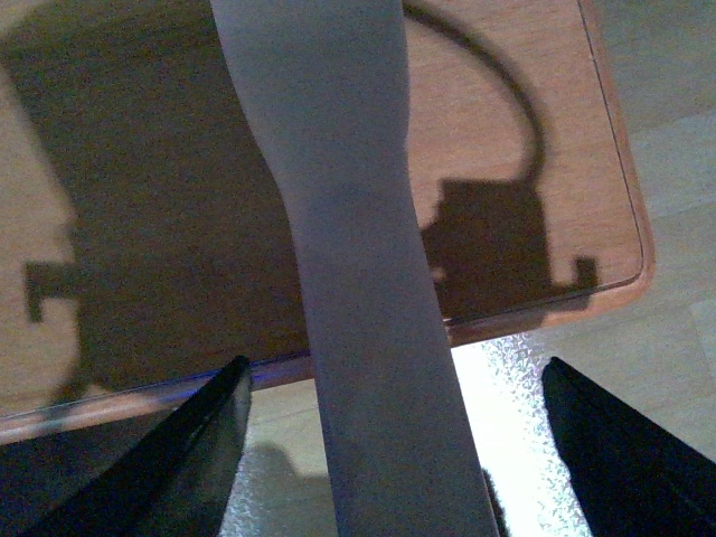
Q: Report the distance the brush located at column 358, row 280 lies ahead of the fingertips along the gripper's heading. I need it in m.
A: Roughly 0.005 meters.
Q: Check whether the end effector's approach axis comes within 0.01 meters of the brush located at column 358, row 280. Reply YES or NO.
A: NO
